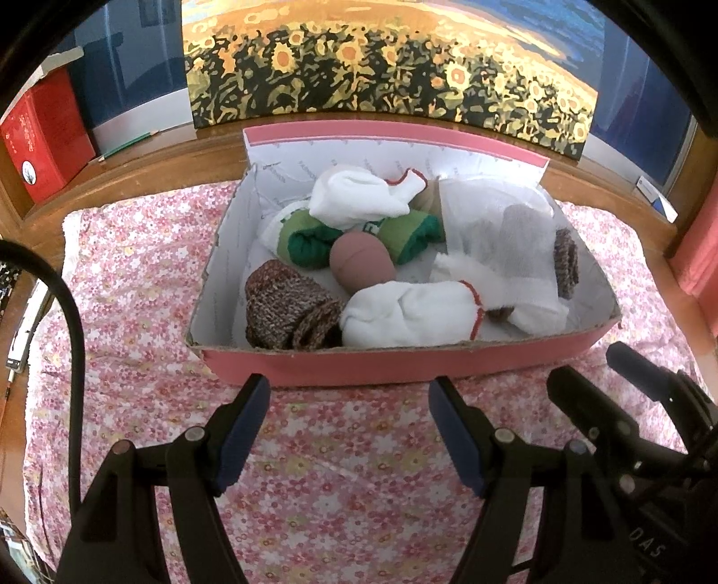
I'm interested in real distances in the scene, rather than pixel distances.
(1) How far is the point at (265, 480) to the point at (189, 211)?
Solution: Roughly 23.6 cm.
(2) Where along the depth axis is the point at (331, 359), counting from the camera?
Solution: 11.4 cm from the camera.
(3) distance the point at (318, 481) and the point at (281, 155)
Solution: Around 22.6 cm.
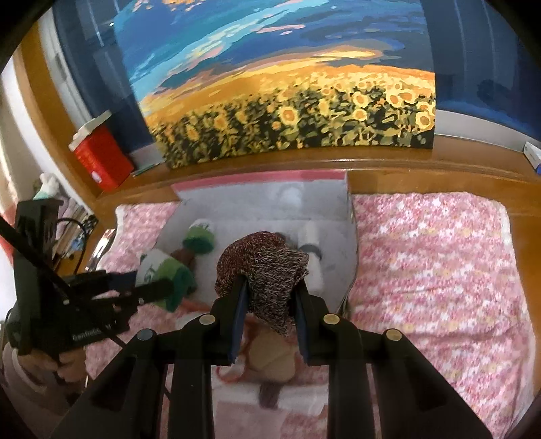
(4) How far is the point at (315, 335) to the point at (220, 192)?
Solution: Roughly 26.8 cm.
(5) Where along the depth axis is the point at (222, 394), counting from the camera?
Solution: 14.6 cm from the camera.
(6) distance the point at (354, 286) and the point at (150, 278)
Solution: Around 21.7 cm.
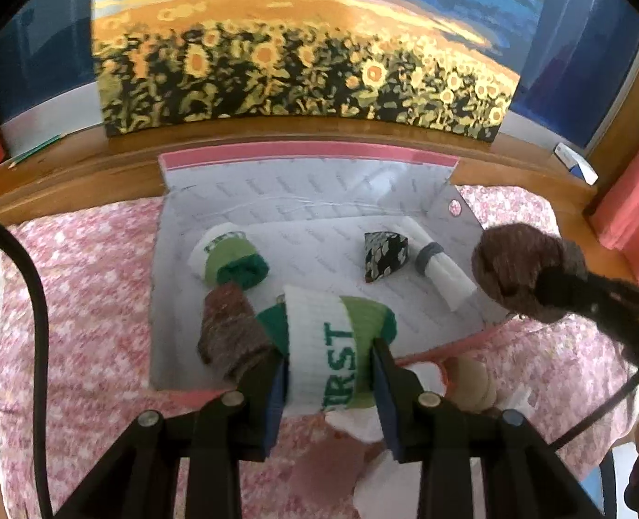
(7) How far is the point at (236, 146) to the point at (359, 433)?
Solution: Roughly 20.8 cm.
(8) Where along the depth axis is the point at (304, 227), counting from the camera?
Solution: 27.5 cm from the camera.
(9) distance the point at (275, 94) and the point at (190, 271)
Solution: Around 18.4 cm.
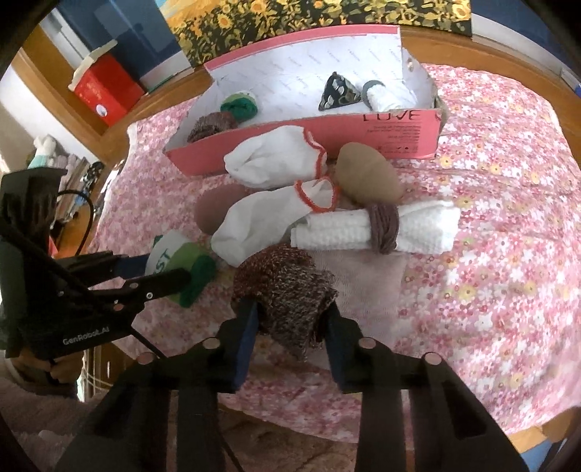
(10) How far is the point at (288, 148) to the point at (360, 245)?
Solution: Roughly 8.5 cm.
(11) Where along the depth axis is the point at (313, 231), counting from the camera?
Solution: 13.0 cm from the camera.
(12) distance the point at (313, 231) and the point at (286, 177)
Solution: Around 5.4 cm.
